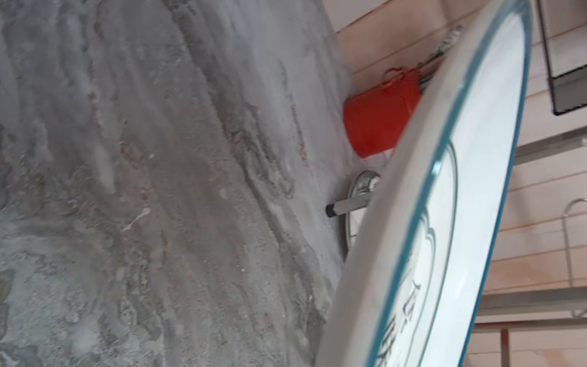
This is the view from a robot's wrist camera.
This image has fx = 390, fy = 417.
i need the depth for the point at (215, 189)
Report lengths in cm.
About 36.7 cm from the camera.
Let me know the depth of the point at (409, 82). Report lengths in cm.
I'd say 55.1 cm.
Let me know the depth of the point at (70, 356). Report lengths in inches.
9.1 in.
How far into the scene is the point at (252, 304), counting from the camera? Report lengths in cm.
Around 36.4 cm.
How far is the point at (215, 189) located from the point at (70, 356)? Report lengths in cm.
I get 17.8 cm.
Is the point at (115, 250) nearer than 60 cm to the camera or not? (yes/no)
yes
